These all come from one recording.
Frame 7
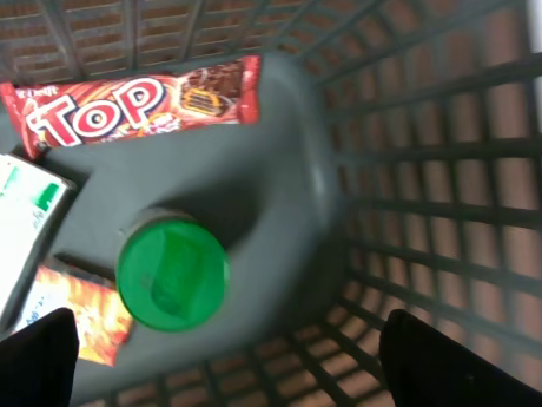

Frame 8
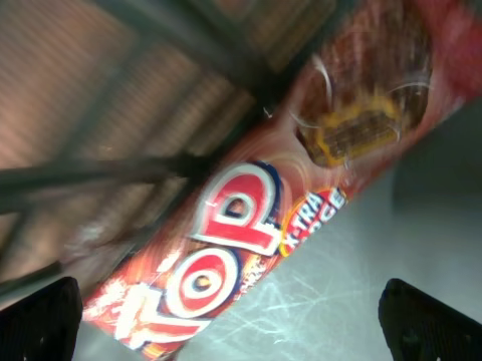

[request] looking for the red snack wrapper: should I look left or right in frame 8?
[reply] right
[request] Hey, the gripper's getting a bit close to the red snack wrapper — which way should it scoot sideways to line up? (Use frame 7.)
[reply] left
